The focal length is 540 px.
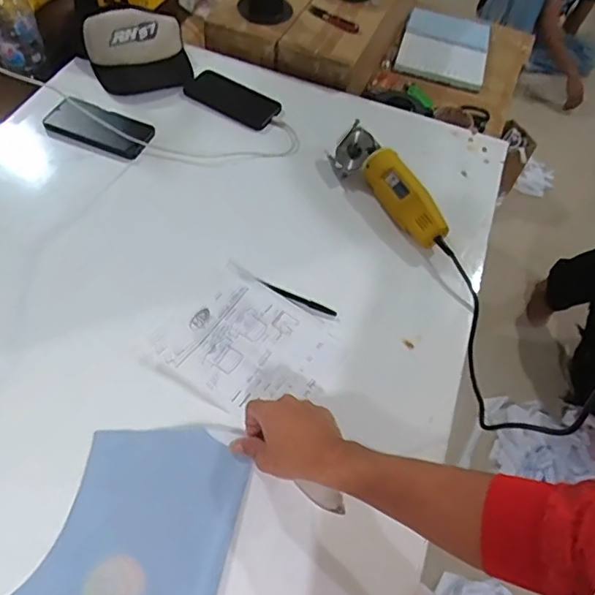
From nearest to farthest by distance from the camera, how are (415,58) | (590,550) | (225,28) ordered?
1. (590,550)
2. (225,28)
3. (415,58)

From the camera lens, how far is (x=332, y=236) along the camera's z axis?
80.0cm

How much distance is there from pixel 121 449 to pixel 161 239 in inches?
12.23

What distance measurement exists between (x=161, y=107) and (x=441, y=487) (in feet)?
2.470

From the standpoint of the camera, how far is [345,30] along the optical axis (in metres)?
1.095

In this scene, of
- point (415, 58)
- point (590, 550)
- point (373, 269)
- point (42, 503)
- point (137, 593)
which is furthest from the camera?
point (415, 58)

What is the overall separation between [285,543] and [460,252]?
51.5 centimetres

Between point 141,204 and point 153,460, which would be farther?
point 141,204

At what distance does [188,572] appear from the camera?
551 mm

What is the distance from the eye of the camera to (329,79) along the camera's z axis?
1045mm

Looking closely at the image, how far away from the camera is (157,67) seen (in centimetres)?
100.2

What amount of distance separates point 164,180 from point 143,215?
0.077 m

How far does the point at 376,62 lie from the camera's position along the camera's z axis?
1.206m

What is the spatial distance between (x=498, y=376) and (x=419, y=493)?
1.239 metres

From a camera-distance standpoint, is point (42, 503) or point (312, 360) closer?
point (42, 503)

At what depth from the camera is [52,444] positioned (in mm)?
622

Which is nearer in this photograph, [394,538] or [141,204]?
[394,538]

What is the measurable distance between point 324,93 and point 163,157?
335mm

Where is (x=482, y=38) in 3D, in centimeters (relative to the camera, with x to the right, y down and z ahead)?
(47.5, -66.4, 139.4)

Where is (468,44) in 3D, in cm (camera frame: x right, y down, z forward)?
(41.7, -61.8, 133.0)

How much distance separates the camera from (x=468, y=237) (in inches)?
34.17

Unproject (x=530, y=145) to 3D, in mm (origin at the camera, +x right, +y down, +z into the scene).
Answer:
(790, -514, 1844)

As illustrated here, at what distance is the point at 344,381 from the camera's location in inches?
26.95
